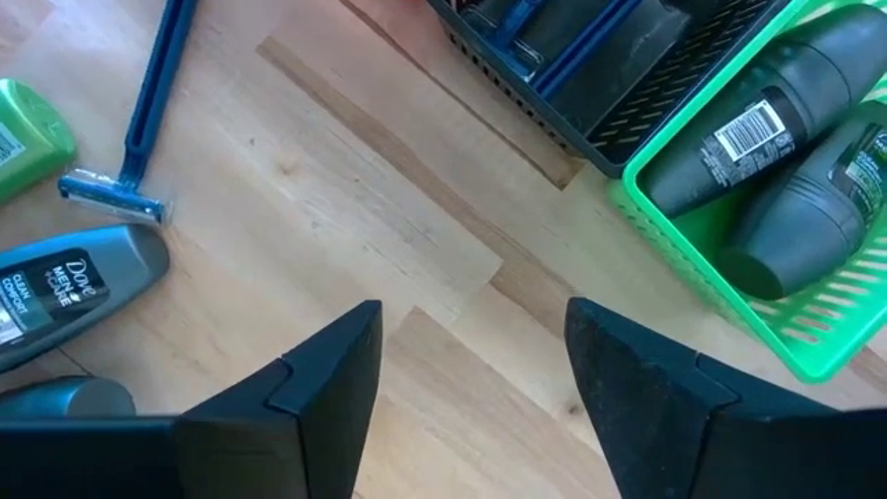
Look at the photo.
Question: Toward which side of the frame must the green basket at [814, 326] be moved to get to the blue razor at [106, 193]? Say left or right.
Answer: left

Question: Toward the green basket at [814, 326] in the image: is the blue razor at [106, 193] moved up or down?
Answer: down

